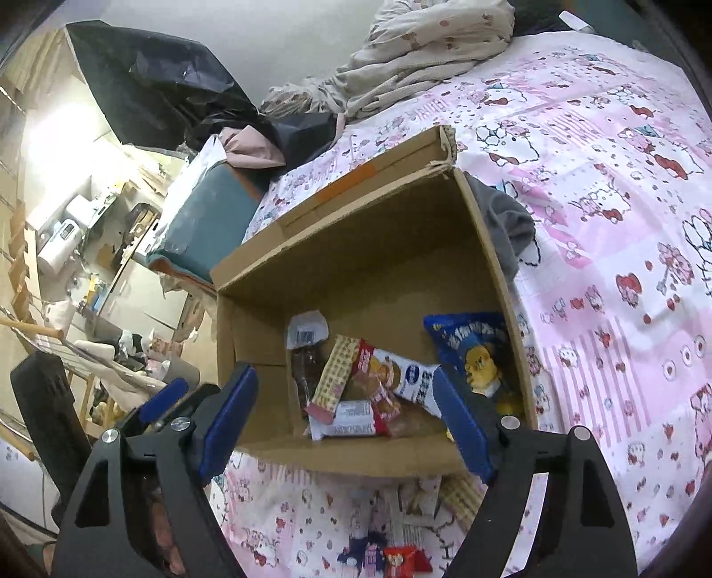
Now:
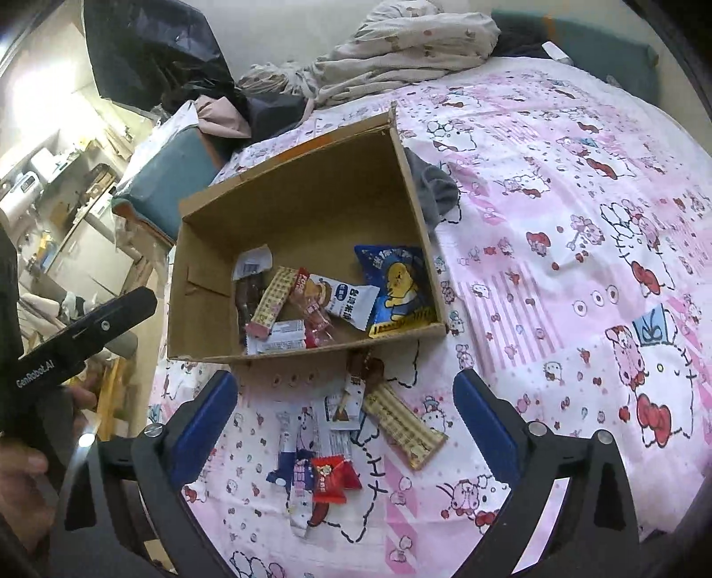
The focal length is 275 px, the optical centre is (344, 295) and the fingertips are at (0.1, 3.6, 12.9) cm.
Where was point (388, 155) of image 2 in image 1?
[454, 201]
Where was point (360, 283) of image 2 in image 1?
[433, 361]
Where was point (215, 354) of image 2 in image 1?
[275, 436]
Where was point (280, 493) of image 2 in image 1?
[350, 569]
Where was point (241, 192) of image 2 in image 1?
[281, 257]
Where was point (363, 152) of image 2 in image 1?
[423, 197]
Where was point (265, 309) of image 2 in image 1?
[326, 389]
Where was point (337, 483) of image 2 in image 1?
[407, 569]
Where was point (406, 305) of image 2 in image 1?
[489, 397]
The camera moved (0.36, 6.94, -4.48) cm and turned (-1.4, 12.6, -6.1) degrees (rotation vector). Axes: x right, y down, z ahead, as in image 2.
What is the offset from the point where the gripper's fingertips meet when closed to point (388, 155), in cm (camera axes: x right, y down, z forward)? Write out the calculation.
Match in image 1: (454, 201)
Lens distortion: too large to triangulate
Depth by eye: about 24.3 cm
Right of the camera: about 4.3 cm
Down from the camera: about -13.8 cm
From the fingertips = (right, down, depth) - fingertips = (4.3, -13.8, 24.3) - (0.1, 3.6, 12.9) = (4.2, -17.4, 11.4) cm
Between the fingers? no
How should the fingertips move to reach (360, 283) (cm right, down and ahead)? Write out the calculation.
Match in image 1: (433, 361)
Lens distortion: small
Without the rotation = (433, 361) rotated by (1.4, -12.6, 6.1) degrees = (363, 357)
Parallax in y = 357 - 283 = 74 px
Pixels from centre = 357 - 295 = 62 px
Depth = (focal length * move down - pixels from centre * move ahead) / parallax = (275 * 6.94 - 62 * (-4.48)) / 74 = (1908.5 - (-277.76)) / 74 = 2186.26 / 74 = 29.5 cm
Right of the camera = (x - centre x) * depth / focal length = (360 - 344) * 29.5 / 275 = 1.7 cm
Down from the camera = (y - centre y) * depth / focal length = (283 - 295) * 29.5 / 275 = -1.3 cm
From the fingertips = (right, down, depth) - fingertips = (1.7, -1.3, 29.5) - (0.1, 3.6, 12.9) = (1.6, -4.9, 16.6) cm
Between the fingers? no
